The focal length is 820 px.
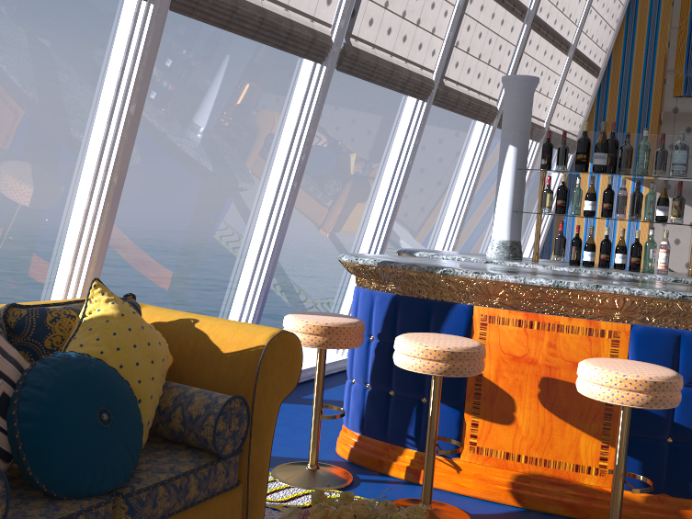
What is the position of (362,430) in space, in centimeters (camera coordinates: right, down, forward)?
(8, 88, 420)

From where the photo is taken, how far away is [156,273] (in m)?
24.8

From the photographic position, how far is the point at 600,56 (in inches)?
382

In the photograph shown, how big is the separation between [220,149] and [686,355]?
887 inches

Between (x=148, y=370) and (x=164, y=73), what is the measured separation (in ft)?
74.5

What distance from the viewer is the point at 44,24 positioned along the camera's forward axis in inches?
881

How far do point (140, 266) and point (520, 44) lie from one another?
18.9m

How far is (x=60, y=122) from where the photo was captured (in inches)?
890

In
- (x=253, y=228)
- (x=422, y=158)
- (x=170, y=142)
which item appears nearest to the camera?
(x=170, y=142)

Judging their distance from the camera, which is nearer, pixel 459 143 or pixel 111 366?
pixel 111 366

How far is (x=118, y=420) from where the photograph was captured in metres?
2.45

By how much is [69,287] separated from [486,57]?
435cm

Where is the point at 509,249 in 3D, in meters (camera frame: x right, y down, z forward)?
(1.01, -0.06, 5.04)

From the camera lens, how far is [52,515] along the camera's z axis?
221 cm

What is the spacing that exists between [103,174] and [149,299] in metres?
21.7

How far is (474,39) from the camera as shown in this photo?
6589mm

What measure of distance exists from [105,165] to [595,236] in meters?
2.89

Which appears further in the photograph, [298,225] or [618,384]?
[298,225]

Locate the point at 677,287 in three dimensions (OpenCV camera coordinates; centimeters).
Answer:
(152, 13, 375)

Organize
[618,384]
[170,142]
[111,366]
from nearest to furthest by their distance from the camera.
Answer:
1. [111,366]
2. [618,384]
3. [170,142]

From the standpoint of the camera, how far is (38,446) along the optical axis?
7.36ft

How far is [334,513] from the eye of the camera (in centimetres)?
178

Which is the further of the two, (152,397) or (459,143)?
(459,143)
